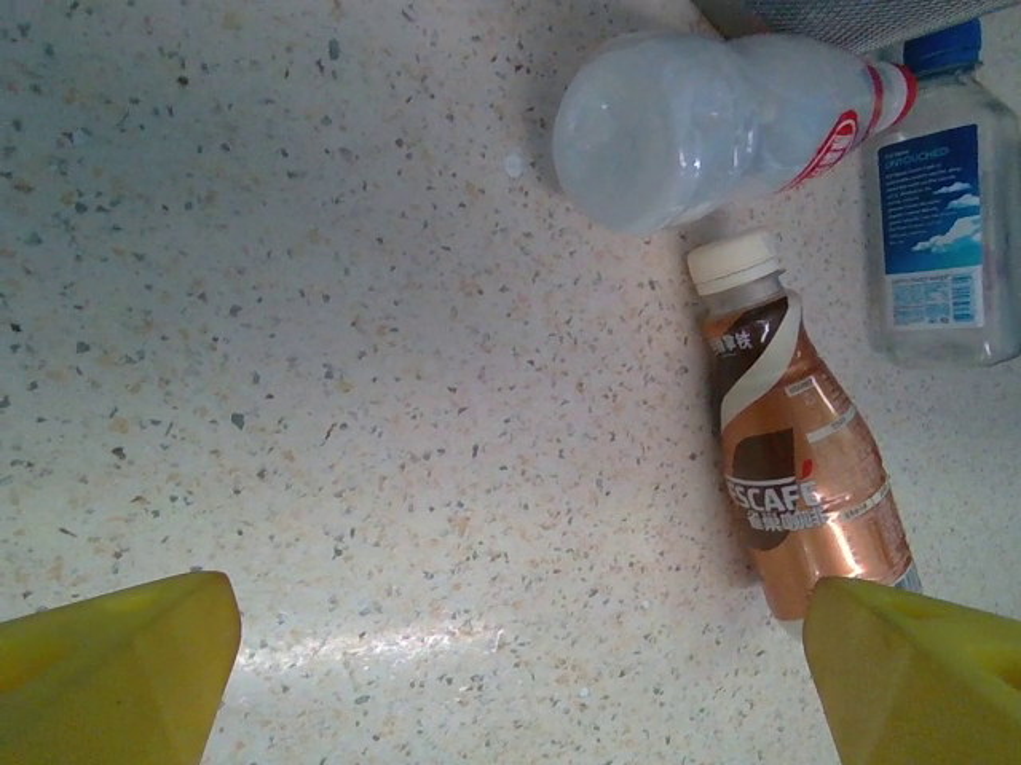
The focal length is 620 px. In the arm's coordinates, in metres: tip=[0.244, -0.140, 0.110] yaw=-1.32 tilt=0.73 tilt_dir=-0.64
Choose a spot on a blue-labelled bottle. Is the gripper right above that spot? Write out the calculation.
Blue-labelled bottle: at (945, 171)
Where the gripper would land: (320, 491)
Gap right in the image ≈ 0.271 m
Gap up in the image ≈ 0.124 m
Image right, in the arm's axes = (cos(yaw), sin(yaw)) = (cos(-1.32), sin(-1.32)) = (0.248, -0.969)
Image up, in the arm's axes = (-sin(yaw), cos(yaw)) = (0.969, 0.248)
Move = gap right * image right + gap up * image up = 0.271 * (0.248, -0.969) + 0.124 * (0.969, 0.248) = (0.187, -0.232) m
Goal = tip + move = (0.244, -0.140) + (0.187, -0.232) = (0.431, -0.372) m
Length of the move = sqrt(0.187^2 + (-0.232)^2) = 0.298 m
Lined up (within 0.02 m)? 0.298 >= 0.02, so no
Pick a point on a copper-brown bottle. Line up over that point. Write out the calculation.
Copper-brown bottle: at (806, 478)
Where the gripper would land: (320, 491)
Gap right in the image ≈ 0.161 m
Gap up in the image ≈ -0.006 m (measured in the arm's xy plane; from this camera angle, the point appears above the landing spot)
Image right, in the arm's axes = (cos(yaw), sin(yaw)) = (cos(-1.32), sin(-1.32)) = (0.248, -0.969)
Image up, in the arm's axes = (-sin(yaw), cos(yaw)) = (0.969, 0.248)
Move = gap right * image right + gap up * image up = 0.161 * (0.248, -0.969) + (-0.006) * (0.969, 0.248) = (0.034, -0.157) m
Goal = tip + move = (0.244, -0.140) + (0.034, -0.157) = (0.278, -0.297) m
Length of the move = sqrt(0.034^2 + (-0.157)^2) = 0.161 m
Lined up before the move (within 0.02 m)? 0.161 >= 0.02, so no
